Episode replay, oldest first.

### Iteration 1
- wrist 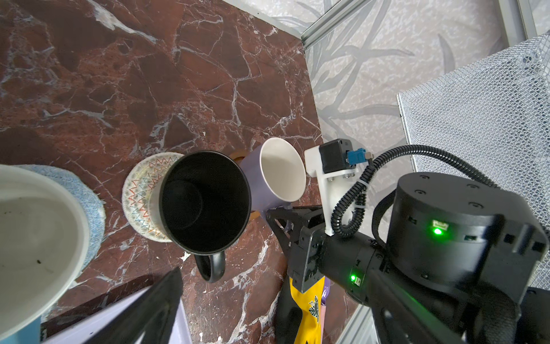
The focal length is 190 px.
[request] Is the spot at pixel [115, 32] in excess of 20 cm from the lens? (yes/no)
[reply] yes
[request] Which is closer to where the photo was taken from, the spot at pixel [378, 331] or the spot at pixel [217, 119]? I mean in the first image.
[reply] the spot at pixel [378, 331]

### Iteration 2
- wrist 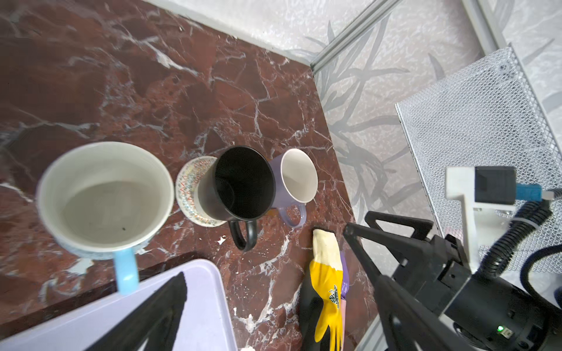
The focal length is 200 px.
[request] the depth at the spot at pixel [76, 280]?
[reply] around 20.7 cm
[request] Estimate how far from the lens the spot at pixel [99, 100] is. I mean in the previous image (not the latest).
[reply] around 21.9 cm

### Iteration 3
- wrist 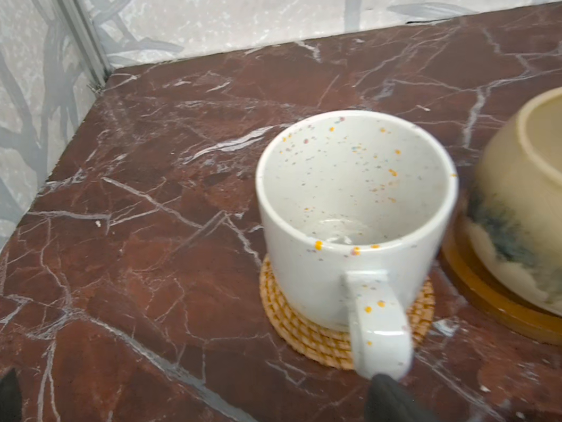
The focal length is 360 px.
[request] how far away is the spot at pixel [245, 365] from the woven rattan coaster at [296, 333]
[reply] around 3.8 cm
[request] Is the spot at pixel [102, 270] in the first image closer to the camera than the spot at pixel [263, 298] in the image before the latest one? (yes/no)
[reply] yes
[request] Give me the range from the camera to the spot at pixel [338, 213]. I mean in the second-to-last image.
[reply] around 53.3 cm
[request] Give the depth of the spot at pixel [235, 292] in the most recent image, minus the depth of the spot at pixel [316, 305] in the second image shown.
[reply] -10.3 cm
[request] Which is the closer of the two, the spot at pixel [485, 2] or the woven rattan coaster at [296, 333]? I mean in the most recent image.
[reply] the woven rattan coaster at [296, 333]
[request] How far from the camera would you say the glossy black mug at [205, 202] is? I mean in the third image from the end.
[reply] around 26.2 cm
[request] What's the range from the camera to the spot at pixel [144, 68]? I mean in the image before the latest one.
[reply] around 30.4 cm
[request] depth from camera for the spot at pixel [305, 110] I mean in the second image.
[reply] around 55.7 cm
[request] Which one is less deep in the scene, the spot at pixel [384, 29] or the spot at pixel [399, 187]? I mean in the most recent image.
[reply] the spot at pixel [399, 187]
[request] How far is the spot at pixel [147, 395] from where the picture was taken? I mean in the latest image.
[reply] around 22.4 cm
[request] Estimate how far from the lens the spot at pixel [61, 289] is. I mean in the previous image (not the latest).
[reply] around 19.8 cm
